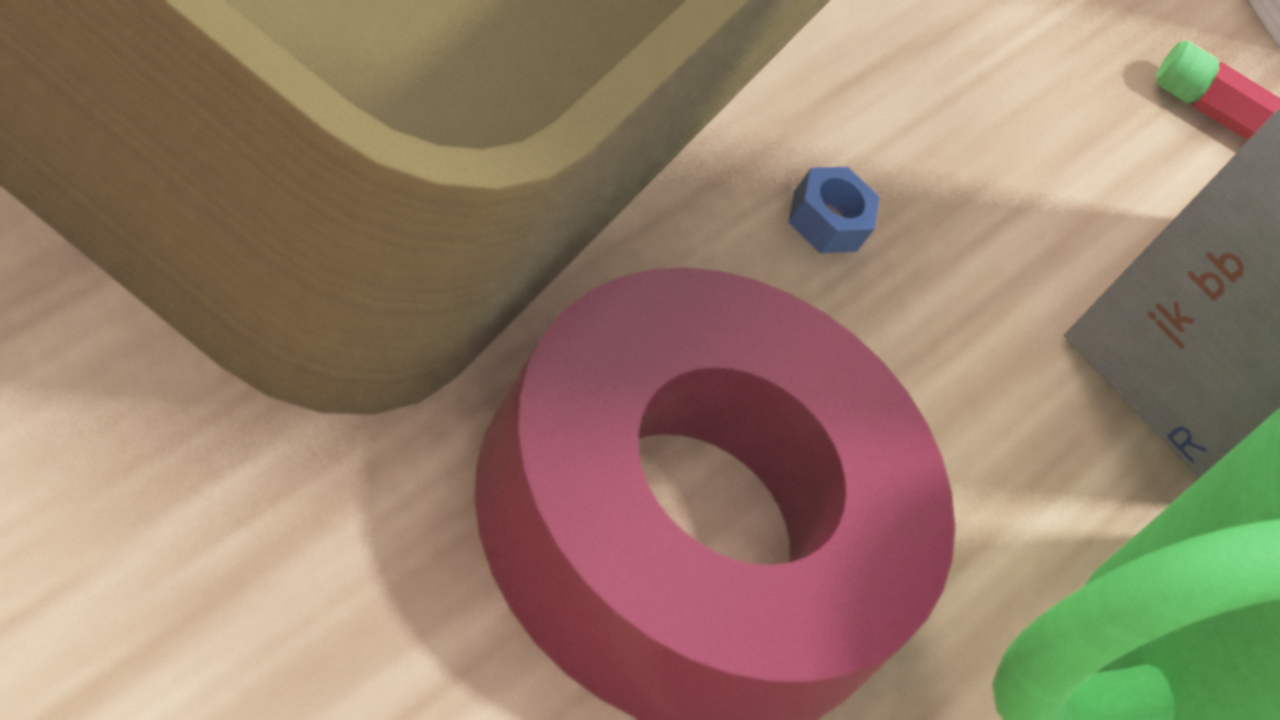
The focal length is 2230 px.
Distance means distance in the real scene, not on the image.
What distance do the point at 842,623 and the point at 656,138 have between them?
7.8cm

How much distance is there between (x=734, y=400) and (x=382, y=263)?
0.216 feet

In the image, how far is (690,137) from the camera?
36.7cm

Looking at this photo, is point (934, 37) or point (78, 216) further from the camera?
point (934, 37)

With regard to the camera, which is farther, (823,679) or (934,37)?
(934,37)

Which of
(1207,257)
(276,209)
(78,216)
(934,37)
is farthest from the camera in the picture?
(934,37)

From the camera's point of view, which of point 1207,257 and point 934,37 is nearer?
point 1207,257

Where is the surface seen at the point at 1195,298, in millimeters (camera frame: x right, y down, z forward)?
(89, -10, 357)

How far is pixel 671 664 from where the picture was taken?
0.294 meters

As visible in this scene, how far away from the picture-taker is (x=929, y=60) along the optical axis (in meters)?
0.406

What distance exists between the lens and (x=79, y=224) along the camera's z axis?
31.0 centimetres

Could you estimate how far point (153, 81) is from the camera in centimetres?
28.3

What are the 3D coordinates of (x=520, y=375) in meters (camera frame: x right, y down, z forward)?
(-0.017, 0.002, 0.312)

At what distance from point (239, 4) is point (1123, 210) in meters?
0.163

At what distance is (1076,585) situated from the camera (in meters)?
0.350

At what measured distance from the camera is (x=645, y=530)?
0.300 m

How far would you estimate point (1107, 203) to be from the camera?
0.403 m

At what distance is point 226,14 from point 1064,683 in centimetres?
13.4

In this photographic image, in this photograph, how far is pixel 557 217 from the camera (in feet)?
0.988

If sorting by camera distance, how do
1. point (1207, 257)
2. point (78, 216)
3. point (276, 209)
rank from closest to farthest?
point (276, 209) → point (78, 216) → point (1207, 257)

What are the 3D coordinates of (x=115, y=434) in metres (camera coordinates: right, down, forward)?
(-0.070, 0.010, 0.300)

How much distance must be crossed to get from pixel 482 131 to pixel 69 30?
0.266 feet

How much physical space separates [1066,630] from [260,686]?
0.337 ft
